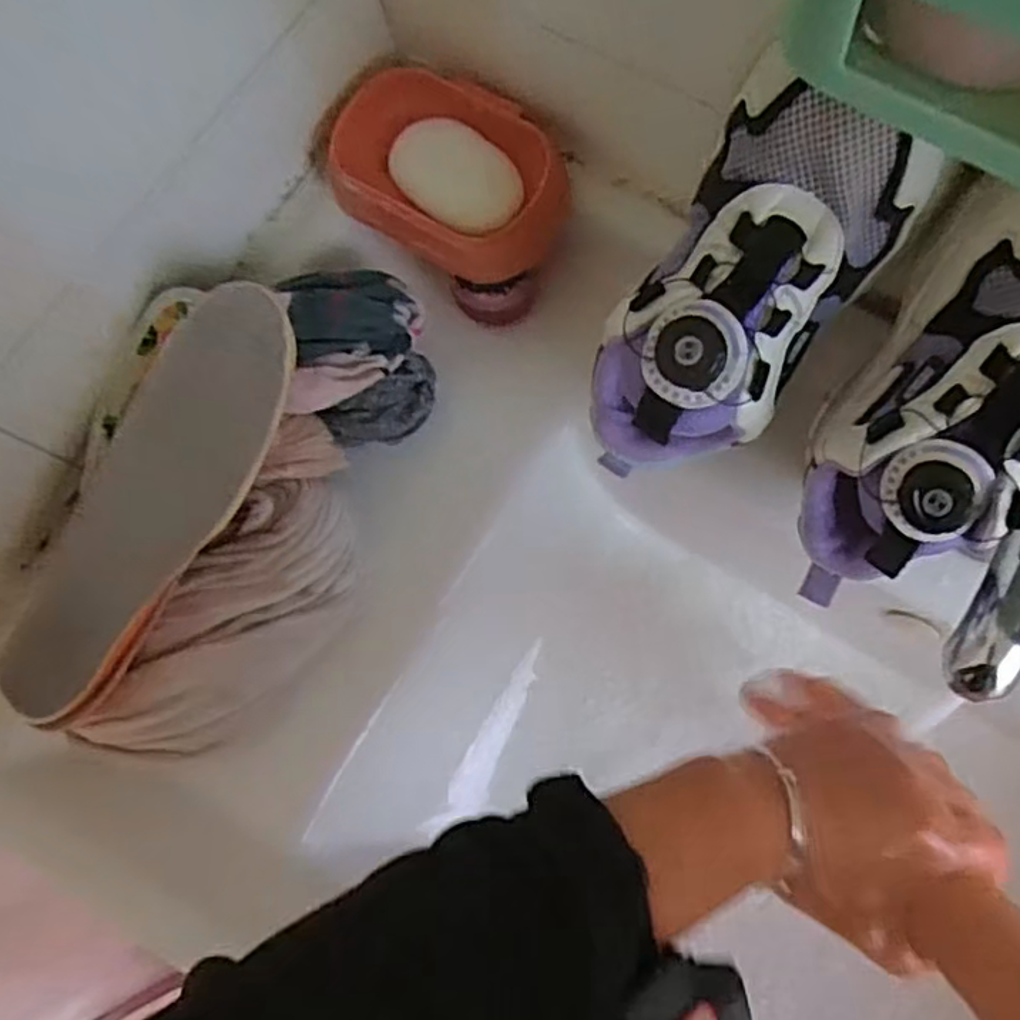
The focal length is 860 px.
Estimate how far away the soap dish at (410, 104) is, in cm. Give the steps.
Edge pixels: (338, 105), (558, 236)
True span: about 13.9 cm
Apparent span = sqrt((558 - 338)^2 + (236 - 105)^2) = 256 px
Distance from the camera = focal length * true span / apparent span = 860 * 13.9 / 256 = 46.7 cm
